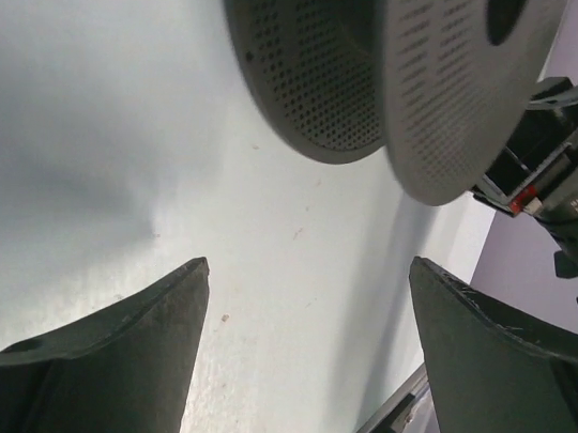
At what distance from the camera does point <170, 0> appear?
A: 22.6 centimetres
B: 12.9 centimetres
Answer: B
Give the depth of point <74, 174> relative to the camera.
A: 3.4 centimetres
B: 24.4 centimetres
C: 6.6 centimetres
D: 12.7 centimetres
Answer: D
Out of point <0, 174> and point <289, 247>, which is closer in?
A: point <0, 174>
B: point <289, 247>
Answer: A
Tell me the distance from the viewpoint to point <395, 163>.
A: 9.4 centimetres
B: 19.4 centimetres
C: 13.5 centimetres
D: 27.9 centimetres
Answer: C
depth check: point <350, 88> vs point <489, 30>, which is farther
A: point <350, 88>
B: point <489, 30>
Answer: A
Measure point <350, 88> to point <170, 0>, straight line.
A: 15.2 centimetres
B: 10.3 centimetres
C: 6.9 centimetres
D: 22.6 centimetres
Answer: B
